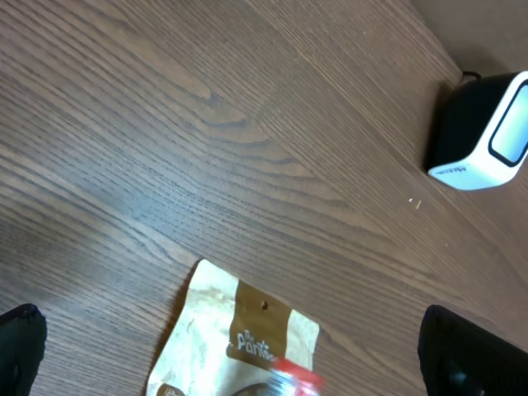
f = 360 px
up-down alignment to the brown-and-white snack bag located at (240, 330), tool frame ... Down: 6.3 inches.
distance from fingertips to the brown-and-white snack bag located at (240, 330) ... 8.6 inches.
